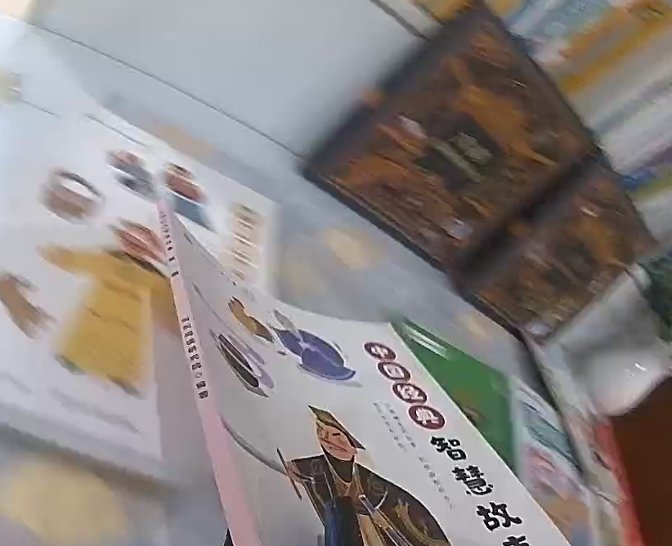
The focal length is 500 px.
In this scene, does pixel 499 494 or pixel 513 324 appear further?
pixel 513 324

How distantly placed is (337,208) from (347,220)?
0.015 metres

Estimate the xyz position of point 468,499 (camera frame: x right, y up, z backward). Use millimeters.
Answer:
(55, -89, -184)

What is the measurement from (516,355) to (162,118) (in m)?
0.465

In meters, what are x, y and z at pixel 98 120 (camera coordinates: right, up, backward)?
(-0.162, 0.115, -0.318)

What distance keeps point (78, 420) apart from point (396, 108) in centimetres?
35.4

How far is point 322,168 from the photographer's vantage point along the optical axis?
45.9cm

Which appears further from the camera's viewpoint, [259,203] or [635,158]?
[635,158]

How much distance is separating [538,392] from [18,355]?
1.786 feet

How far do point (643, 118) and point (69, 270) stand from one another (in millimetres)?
609

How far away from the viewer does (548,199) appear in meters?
0.502

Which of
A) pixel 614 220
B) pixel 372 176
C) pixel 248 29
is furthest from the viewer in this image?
pixel 614 220

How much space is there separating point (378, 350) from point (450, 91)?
0.264 m

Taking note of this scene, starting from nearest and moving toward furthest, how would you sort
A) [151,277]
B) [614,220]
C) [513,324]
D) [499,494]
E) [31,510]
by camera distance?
[31,510] → [499,494] → [151,277] → [614,220] → [513,324]

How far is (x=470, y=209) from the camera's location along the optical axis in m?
0.505

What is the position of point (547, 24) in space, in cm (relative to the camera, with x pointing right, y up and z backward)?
(21.5, 26.4, -43.9)

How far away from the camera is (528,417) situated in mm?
471

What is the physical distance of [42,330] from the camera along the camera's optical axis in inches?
7.79

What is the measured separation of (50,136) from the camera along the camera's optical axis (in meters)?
0.279

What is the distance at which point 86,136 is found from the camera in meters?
0.298

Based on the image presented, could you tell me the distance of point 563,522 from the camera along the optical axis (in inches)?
15.86

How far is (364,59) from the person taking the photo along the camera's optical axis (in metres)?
0.419

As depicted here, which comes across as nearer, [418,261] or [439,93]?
[439,93]
